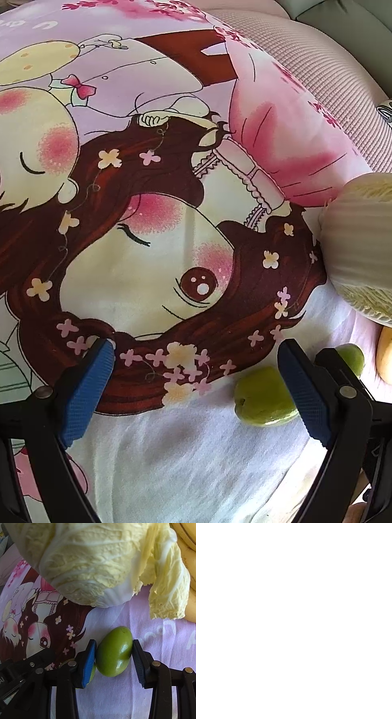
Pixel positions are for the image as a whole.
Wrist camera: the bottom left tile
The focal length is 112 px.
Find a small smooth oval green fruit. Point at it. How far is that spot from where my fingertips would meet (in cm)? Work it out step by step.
Where the fingertips would meet: at (113, 643), depth ~ 12.9 cm
Small smooth oval green fruit: at (114, 651), depth ~ 9.7 cm
Forward = object depth - fingertip depth = 9.7 - 12.9 = -3.2 cm
Right of the fingertips ~ 0.1 cm
Down from the fingertips ~ -0.2 cm
Total distance = sqrt(forward**2 + right**2 + down**2) = sqrt((-3.2)**2 + 0.1**2 + (-0.2)**2) = 3.2 cm
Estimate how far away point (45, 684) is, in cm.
5.4
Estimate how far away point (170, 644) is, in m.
0.094
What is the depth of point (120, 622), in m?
0.115
